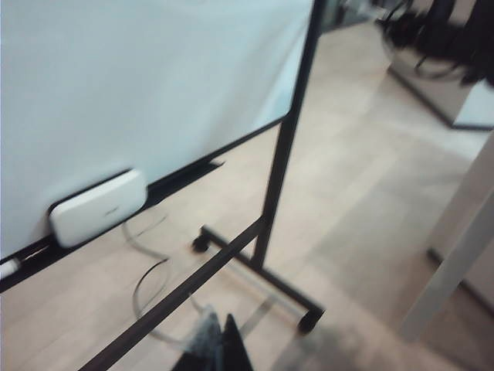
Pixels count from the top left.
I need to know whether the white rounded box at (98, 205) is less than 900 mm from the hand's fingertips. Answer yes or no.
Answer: yes
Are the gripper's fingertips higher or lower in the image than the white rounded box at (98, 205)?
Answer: The gripper's fingertips are lower in the image.
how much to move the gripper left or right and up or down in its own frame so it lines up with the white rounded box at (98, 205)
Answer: Go 193 mm to the left and 161 mm down.
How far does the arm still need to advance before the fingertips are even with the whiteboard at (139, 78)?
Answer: About 392 mm, forward only.
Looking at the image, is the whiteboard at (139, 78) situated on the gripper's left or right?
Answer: I'm going with left.
